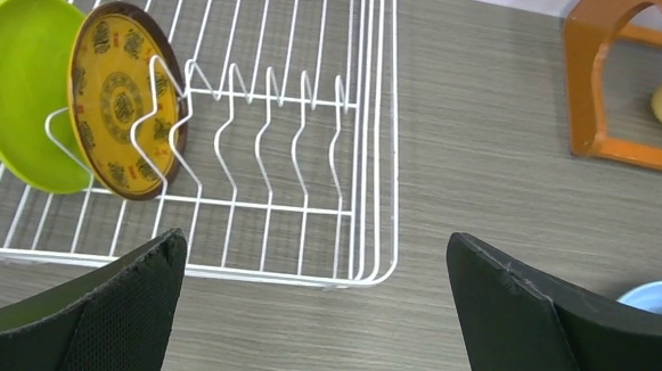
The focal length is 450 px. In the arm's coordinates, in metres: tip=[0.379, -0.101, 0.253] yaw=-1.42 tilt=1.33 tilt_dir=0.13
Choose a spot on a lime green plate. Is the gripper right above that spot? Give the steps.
Lime green plate: at (17, 84)
Going straight down, the gripper lands at: (296, 339)
Gap right in the picture ≈ -0.204 m
Gap up in the picture ≈ 0.154 m
Picture right, in the arm's axes = (cos(yaw), sin(yaw)) = (cos(-1.42), sin(-1.42)) = (0.150, -0.989)
Picture up, in the arm's axes = (-sin(yaw), cos(yaw)) = (0.989, 0.150)
Move = gap right × picture right + gap up × picture up = -0.204 × (0.150, -0.989) + 0.154 × (0.989, 0.150) = (0.122, 0.225) m
Goal = tip + move = (0.379, -0.101) + (0.122, 0.225) = (0.501, 0.124) m
Length of the move = √(0.122² + 0.225²) = 0.256 m
Lined up (within 0.02 m)? 0.256 ≥ 0.02, so no
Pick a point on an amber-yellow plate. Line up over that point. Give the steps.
Amber-yellow plate: at (125, 101)
Going straight down, the gripper lands at: (296, 339)
Gap right in the picture ≈ -0.141 m
Gap up in the picture ≈ 0.166 m
Picture right, in the arm's axes = (cos(yaw), sin(yaw)) = (cos(-1.42), sin(-1.42)) = (0.150, -0.989)
Picture up, in the arm's axes = (-sin(yaw), cos(yaw)) = (0.989, 0.150)
Move = gap right × picture right + gap up × picture up = -0.141 × (0.150, -0.989) + 0.166 × (0.989, 0.150) = (0.143, 0.164) m
Goal = tip + move = (0.379, -0.101) + (0.143, 0.164) = (0.522, 0.063) m
Length of the move = √(0.143² + 0.164²) = 0.218 m
Already lined up (within 0.02 m)? 0.218 ≥ 0.02, so no
